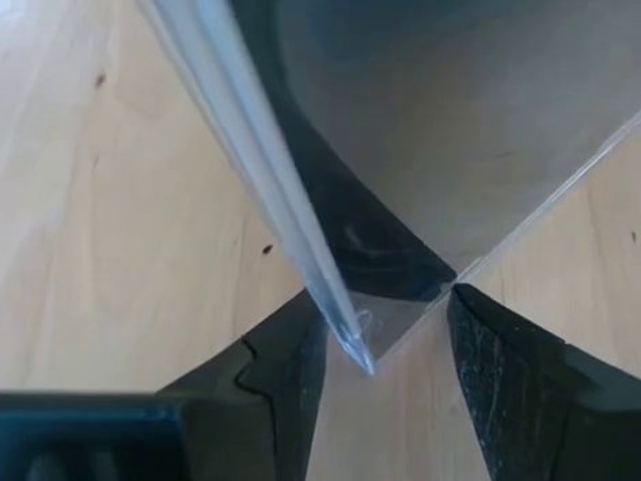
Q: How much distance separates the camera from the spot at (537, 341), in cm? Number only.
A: 7.4
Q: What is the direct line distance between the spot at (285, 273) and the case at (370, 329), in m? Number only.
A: 0.031
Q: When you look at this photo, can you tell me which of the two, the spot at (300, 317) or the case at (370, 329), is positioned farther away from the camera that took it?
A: case at (370, 329)
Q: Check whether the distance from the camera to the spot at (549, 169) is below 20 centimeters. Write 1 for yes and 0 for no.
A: 1
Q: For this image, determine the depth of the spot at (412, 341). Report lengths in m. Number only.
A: 0.116
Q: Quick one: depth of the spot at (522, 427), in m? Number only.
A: 0.072
